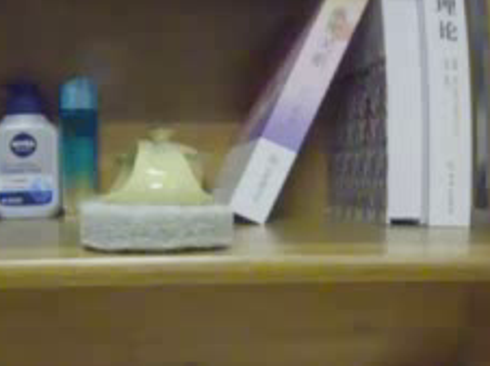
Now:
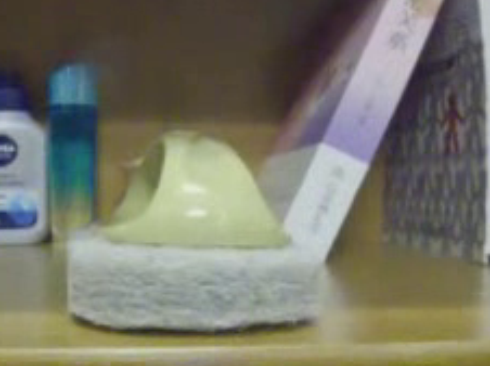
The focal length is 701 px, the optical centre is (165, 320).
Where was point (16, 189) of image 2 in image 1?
[35, 175]
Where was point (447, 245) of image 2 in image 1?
[365, 212]
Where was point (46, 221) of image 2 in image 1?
[59, 199]
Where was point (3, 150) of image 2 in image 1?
[25, 145]
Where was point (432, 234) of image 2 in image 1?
[357, 205]
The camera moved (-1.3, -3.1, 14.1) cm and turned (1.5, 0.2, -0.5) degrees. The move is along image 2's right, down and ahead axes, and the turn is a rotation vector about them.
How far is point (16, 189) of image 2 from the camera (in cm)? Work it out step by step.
Same point in image 1: (35, 175)
Lens distortion: too large to triangulate
Estimated depth ≈ 46.0 cm
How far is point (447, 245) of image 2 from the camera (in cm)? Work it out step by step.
Same point in image 1: (365, 212)
Lens distortion: too large to triangulate
Estimated depth ≈ 39.8 cm
